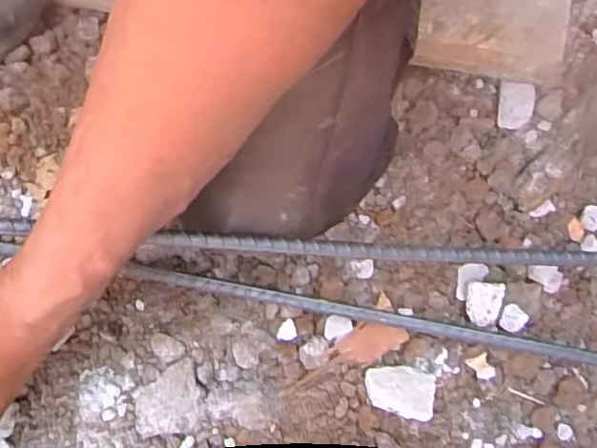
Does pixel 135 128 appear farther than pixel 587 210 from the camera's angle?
No

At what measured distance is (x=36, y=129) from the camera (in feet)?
1.628

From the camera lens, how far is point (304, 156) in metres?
0.372

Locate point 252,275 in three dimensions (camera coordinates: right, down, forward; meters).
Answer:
(-0.036, 0.040, 0.488)

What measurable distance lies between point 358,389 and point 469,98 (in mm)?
257

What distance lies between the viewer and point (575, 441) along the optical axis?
1.493 feet

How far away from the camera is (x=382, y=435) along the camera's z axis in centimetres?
44.9

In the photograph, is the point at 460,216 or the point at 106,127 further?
the point at 460,216

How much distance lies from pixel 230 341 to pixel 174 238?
11.7 cm

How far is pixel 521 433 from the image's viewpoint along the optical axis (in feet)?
1.507

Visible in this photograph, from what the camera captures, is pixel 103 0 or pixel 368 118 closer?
pixel 368 118

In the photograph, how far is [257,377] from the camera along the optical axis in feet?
1.479

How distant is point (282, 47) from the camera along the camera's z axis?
22.5 cm

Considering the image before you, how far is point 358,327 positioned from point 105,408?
7.43 inches

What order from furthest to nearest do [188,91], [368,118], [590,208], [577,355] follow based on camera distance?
[590,208] → [577,355] → [368,118] → [188,91]

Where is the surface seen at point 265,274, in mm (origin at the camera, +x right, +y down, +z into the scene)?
(-25, 39, 483)

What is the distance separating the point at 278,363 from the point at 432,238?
156mm

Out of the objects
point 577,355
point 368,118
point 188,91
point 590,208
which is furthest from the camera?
point 590,208

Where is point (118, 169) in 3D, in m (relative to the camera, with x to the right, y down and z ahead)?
(-0.077, -0.024, 0.270)

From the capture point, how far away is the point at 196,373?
0.449 metres

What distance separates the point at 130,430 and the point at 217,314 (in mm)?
100

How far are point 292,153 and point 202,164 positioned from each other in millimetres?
103

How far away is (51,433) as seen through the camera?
0.431 meters
